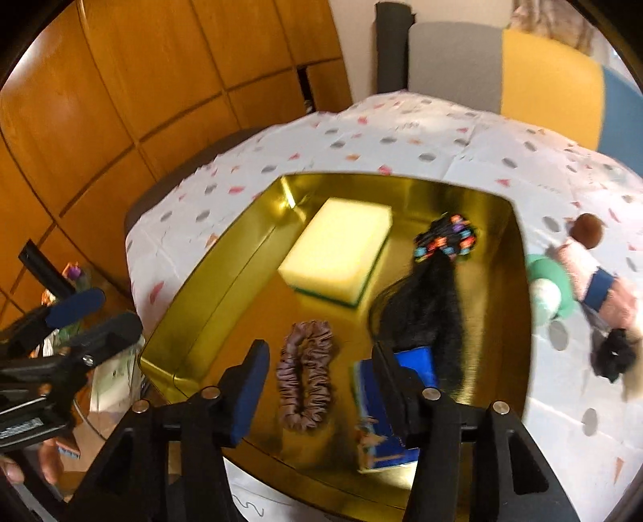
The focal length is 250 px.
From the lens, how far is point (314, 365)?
17.2 cm

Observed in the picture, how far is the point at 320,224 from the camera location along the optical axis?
9.03 inches

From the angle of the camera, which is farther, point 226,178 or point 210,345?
point 226,178

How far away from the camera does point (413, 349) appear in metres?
0.15

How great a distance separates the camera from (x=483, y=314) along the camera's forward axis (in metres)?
0.18

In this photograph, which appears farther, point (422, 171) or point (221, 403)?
point (422, 171)

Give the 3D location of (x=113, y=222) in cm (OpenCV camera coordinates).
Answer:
(-71.5, -20.1, 61.7)

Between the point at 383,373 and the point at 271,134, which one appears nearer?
the point at 383,373

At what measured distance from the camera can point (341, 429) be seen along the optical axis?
0.15 m

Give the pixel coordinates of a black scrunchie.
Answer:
(615, 353)

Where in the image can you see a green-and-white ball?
(551, 292)

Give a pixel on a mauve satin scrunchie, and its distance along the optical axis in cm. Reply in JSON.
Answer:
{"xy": [307, 378], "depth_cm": 16.7}

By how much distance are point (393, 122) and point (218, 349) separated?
0.54 metres

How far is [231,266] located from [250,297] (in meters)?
0.04

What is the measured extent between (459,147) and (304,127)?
379 millimetres

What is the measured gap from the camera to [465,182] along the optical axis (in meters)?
0.29

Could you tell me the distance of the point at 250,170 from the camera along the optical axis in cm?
44.5

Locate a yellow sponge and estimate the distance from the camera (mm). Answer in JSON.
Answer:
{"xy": [337, 250], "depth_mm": 207}

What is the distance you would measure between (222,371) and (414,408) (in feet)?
0.60

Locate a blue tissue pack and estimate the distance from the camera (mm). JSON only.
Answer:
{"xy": [385, 406], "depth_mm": 82}

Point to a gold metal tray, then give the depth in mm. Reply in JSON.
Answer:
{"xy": [225, 261], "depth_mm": 249}

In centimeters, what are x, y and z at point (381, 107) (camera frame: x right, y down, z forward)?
(18.5, -51.8, 58.7)

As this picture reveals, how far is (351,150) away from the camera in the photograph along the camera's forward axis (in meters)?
0.40
